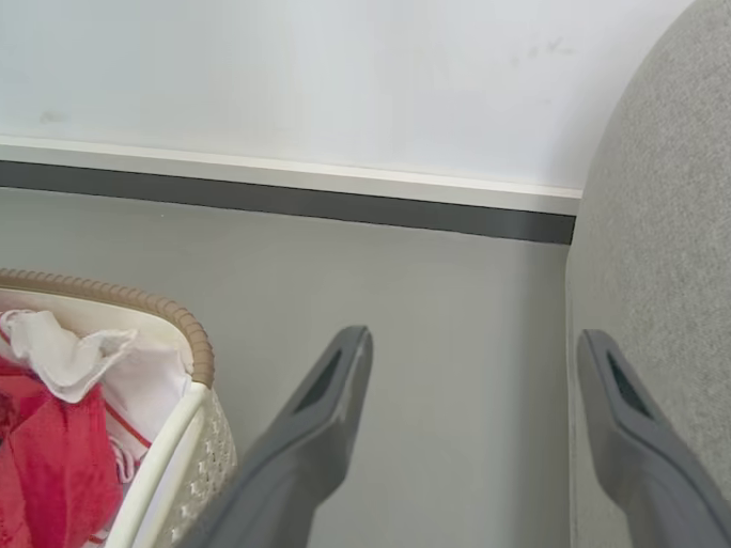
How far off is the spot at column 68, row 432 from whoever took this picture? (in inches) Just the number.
12.8

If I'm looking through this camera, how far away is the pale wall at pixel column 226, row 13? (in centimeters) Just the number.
48.3

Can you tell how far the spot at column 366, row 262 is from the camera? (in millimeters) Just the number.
561

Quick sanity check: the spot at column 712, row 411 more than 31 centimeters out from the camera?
No

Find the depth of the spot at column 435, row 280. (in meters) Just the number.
0.537

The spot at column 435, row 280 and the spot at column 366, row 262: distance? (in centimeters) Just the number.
7.6

